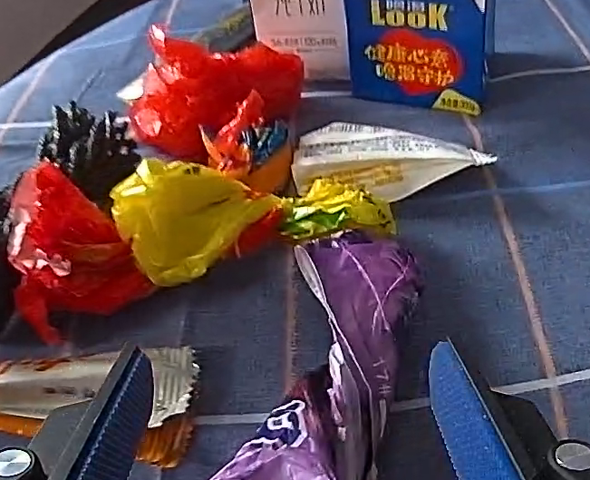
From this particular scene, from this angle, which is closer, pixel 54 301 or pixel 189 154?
pixel 54 301

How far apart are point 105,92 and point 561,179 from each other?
271mm

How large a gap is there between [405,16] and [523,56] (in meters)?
0.095

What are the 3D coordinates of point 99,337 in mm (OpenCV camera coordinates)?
(-78, 40, 213)

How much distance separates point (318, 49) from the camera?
0.299 metres

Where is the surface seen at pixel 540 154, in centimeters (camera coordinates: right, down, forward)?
(11.8, -4.0, 24.9)

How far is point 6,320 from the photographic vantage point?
0.203 meters

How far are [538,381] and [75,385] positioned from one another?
0.160 m

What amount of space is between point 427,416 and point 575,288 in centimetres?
7.9

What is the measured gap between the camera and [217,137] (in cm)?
23.3

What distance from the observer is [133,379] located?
0.106 meters

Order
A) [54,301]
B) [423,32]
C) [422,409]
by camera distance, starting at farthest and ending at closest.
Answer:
[423,32] → [54,301] → [422,409]

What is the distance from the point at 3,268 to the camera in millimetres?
196

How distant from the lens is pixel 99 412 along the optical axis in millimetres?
90

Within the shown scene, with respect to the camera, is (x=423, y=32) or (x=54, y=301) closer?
(x=54, y=301)

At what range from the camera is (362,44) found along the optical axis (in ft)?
0.905

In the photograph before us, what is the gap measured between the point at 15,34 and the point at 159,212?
1.664 metres

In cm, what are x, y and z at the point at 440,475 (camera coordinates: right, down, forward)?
(4.5, 7.3, 15.9)

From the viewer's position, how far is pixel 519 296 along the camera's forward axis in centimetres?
20.0

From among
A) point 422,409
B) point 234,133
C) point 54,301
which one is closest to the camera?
point 422,409

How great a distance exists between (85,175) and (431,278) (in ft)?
0.506

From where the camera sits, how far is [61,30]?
1.706 m
